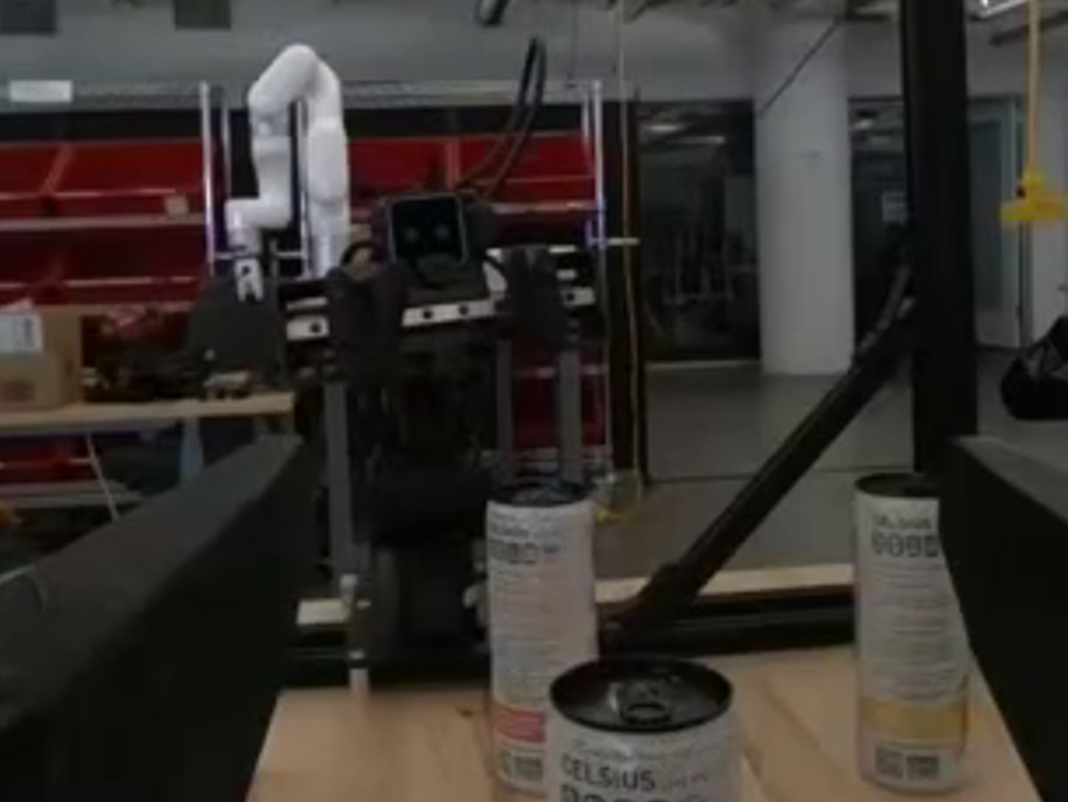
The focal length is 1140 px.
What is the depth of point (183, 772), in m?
0.078
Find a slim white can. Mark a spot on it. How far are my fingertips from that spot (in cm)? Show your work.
Where the fingertips would meet: at (652, 501), depth ≈ 11.0 cm
Slim white can: at (915, 663), depth ≈ 57.6 cm
Forward = object depth − fingertip depth = 57.6 − 11.0 = 46.6 cm
Right of the fingertips ≈ 17.8 cm
Down from the fingertips ≈ 16.5 cm
Total distance = √(forward² + right² + down²) = √(46.6² + 17.8² + 16.5²) = 52.5 cm
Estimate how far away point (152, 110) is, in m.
4.613
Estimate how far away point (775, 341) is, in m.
5.558
